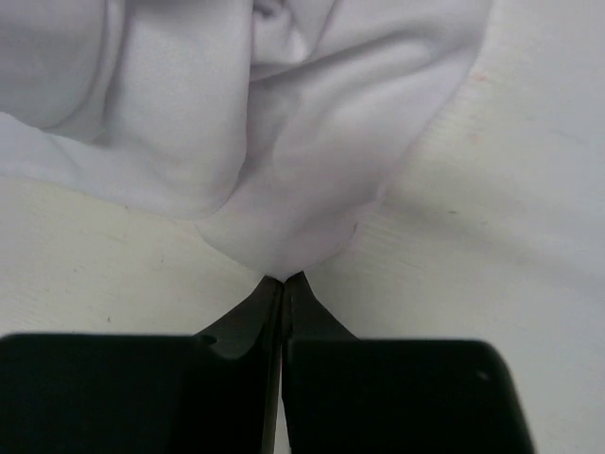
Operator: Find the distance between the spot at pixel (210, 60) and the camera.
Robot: 101 millimetres.
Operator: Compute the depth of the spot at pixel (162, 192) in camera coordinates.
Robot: 136 millimetres.
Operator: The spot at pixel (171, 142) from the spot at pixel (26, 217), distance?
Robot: 121 millimetres.
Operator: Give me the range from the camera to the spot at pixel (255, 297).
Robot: 105 millimetres.
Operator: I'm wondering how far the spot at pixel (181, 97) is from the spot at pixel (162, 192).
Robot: 43 millimetres.
